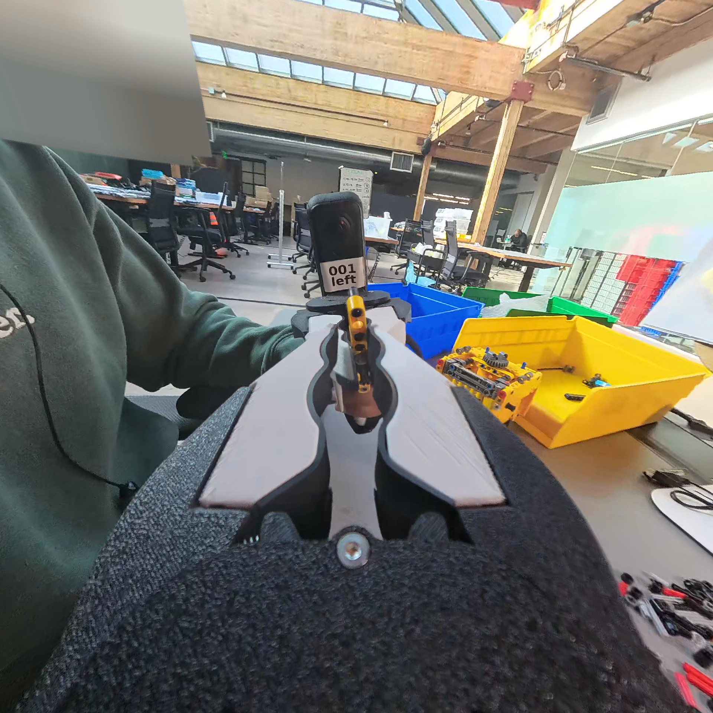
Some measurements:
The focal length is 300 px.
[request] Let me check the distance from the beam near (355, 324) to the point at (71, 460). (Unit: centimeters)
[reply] 18.8 cm
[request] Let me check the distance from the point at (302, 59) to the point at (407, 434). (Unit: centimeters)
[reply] 570.0 cm
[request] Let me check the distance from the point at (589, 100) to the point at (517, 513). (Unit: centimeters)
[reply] 702.9 cm
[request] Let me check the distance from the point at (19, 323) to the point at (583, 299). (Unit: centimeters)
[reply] 611.2 cm
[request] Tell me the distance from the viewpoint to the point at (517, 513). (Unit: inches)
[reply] 2.4 in
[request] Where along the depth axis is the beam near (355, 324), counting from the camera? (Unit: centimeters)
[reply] 13.3 cm
